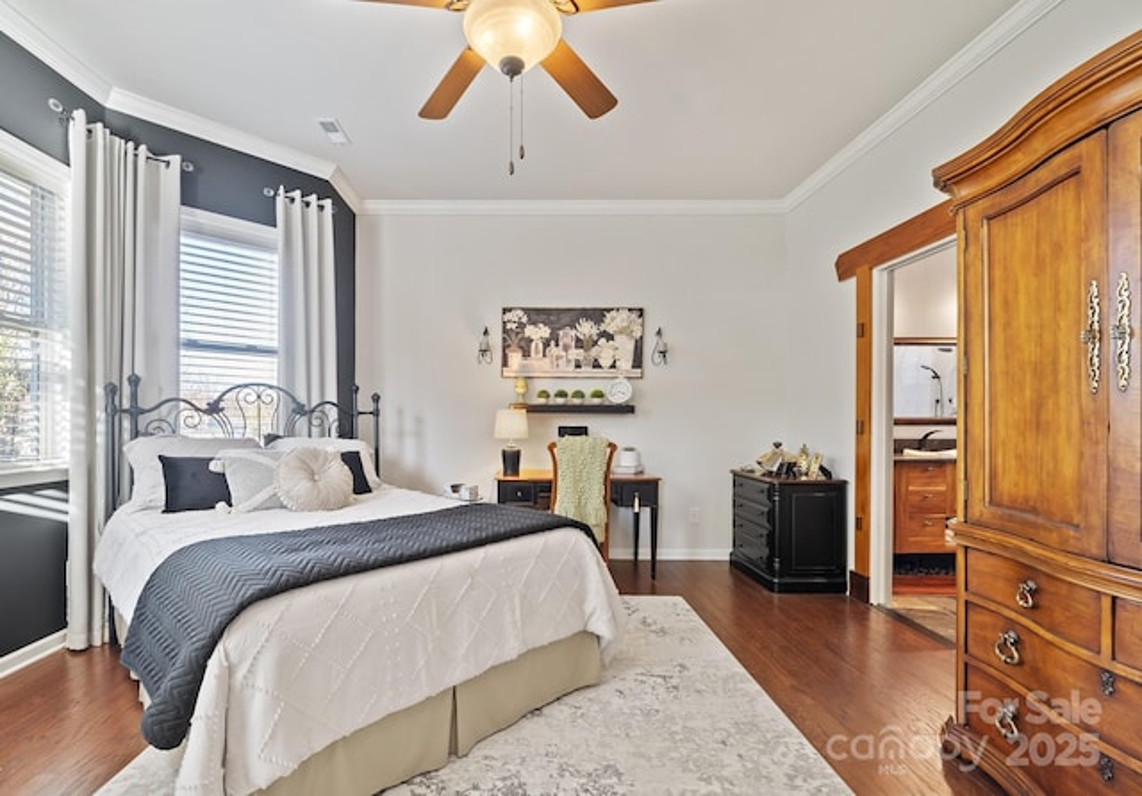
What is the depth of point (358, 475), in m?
3.426
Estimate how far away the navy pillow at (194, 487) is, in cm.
279.9
